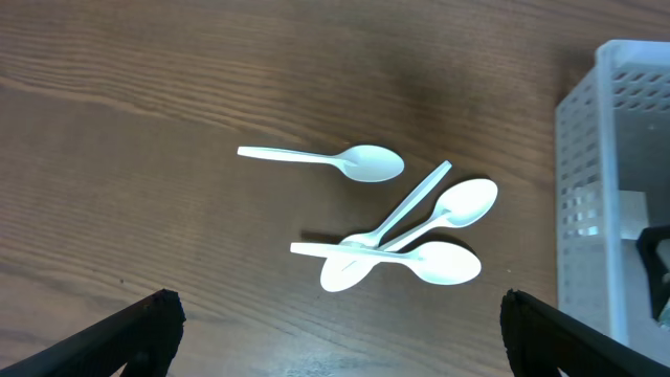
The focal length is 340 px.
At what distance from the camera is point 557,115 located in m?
0.336

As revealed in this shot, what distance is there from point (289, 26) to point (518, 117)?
0.871 ft

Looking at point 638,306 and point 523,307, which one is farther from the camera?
point 638,306

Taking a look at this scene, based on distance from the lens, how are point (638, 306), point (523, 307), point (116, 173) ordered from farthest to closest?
1. point (116, 173)
2. point (638, 306)
3. point (523, 307)

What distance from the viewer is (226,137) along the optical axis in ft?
1.170

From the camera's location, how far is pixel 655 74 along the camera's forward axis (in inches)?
10.81

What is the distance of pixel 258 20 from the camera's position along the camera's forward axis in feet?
1.274

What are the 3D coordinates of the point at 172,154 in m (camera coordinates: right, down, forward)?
(-0.174, -0.036, 0.356)

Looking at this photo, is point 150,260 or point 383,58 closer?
point 150,260

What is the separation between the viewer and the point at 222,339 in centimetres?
31.0

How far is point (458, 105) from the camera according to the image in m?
0.348

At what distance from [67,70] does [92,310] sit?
0.899ft

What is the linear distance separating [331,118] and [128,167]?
0.220 meters

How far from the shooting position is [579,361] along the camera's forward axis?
65mm

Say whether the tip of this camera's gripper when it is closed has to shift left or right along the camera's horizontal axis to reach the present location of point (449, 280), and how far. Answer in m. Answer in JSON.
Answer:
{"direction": "right", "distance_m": 0.101}

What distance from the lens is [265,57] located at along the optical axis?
1.234 feet

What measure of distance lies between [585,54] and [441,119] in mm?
169

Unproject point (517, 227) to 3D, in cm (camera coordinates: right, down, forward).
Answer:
(16.8, 3.6, 31.5)

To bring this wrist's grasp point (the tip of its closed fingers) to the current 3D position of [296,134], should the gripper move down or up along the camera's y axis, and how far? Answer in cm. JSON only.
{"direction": "up", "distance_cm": 9.0}

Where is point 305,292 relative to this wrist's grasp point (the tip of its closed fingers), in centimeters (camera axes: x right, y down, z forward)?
(-2.9, 6.3, 22.0)

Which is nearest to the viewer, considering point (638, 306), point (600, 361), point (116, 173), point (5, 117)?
point (600, 361)

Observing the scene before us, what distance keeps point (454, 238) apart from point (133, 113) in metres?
0.362

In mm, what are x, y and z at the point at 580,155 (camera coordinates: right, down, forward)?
(198, -27, 274)

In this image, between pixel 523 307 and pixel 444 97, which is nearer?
pixel 523 307

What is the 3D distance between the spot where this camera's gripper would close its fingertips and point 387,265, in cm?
22.8

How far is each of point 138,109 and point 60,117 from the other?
9.2 centimetres

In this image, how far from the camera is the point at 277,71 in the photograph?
1.216 ft
